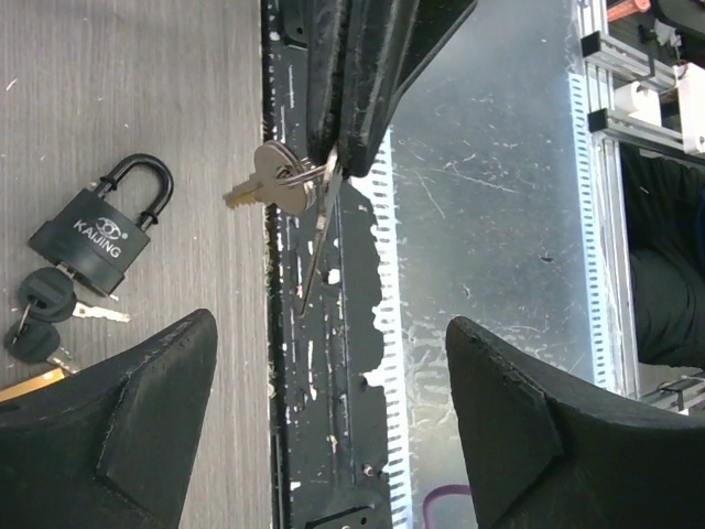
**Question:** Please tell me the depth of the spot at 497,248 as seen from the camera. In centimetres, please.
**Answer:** Approximately 55.6 centimetres.

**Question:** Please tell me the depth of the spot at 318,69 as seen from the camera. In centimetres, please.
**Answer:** Approximately 9.4 centimetres.

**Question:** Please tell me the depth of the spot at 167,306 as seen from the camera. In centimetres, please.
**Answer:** Approximately 34.1 centimetres.

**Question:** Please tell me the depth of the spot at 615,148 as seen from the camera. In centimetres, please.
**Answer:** Approximately 73.7 centimetres.

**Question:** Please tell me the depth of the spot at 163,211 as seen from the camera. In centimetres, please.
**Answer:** Approximately 34.5 centimetres.

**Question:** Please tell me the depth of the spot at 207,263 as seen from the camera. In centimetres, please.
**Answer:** Approximately 36.1 centimetres.

